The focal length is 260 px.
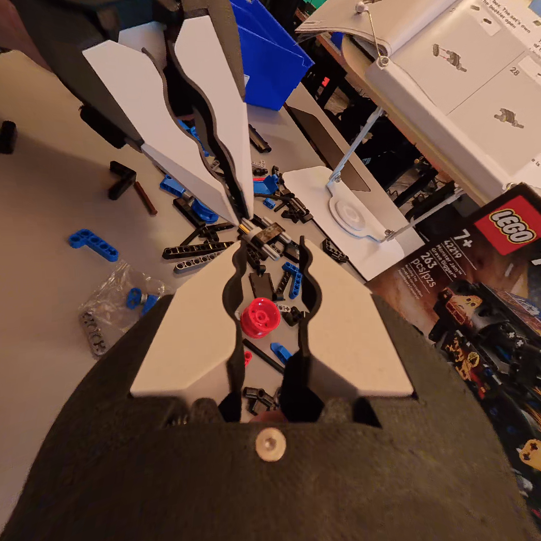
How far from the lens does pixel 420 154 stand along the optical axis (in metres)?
1.67

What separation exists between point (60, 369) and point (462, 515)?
19.1 cm

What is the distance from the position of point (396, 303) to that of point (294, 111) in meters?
0.52

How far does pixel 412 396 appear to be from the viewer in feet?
0.20

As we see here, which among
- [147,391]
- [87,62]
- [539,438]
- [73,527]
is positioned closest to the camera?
[73,527]

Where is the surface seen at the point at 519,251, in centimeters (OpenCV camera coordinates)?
(16.6, -1.3, 16.9)

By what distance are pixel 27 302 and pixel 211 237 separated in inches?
5.50

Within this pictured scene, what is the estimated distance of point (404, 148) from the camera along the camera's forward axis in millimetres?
1785

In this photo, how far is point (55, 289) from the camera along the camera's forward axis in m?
0.17

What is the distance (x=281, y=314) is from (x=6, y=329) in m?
0.19

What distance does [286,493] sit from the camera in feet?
0.14

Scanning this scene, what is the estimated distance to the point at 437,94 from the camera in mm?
277

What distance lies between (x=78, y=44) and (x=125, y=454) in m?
0.15

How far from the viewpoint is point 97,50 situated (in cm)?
11.2

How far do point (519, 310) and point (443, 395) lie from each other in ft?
0.55

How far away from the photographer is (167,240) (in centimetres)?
23.5

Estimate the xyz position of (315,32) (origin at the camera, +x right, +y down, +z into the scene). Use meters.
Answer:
(0.061, -0.318, 0.337)

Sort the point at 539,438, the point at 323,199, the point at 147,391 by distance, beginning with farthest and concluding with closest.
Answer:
the point at 323,199 > the point at 539,438 > the point at 147,391

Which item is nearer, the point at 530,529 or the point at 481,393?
the point at 530,529

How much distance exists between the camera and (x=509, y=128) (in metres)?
0.27

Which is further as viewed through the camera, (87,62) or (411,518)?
(87,62)

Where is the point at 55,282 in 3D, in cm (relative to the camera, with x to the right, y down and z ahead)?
(-14.4, 0.8, 17.4)

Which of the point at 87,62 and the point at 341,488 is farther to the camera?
the point at 87,62
